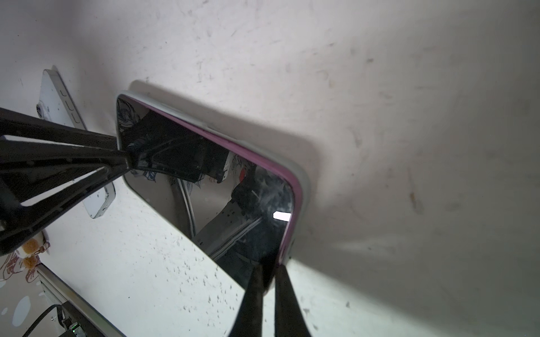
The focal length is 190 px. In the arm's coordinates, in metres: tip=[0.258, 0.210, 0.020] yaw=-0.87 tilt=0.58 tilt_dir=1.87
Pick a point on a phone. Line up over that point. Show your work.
Phone: pixel (204, 180)
Spot straight below the gripper: (280, 256)
Offset right in the picture ≈ -0.048 m
Offset up in the picture ≈ 0.036 m
Picture right, in the arm's axes = (cos(yaw), sin(yaw)) = (cos(-0.87), sin(-0.87)) = (0.645, -0.764)
Picture up, in the arm's axes = (-sin(yaw), cos(yaw)) = (0.764, 0.645)
Move = offset right × picture right + offset up × picture up = -0.048 × (0.645, -0.764) + 0.036 × (0.764, 0.645) = (-0.003, 0.060) m
Goal = tip + move = (0.258, 0.210) + (-0.003, 0.060) = (0.255, 0.270) m
Length of the move = √((-0.003)² + 0.060²) = 0.060 m
Lined up to begin with (within 0.02 m)? 0.060 ≥ 0.02, so no
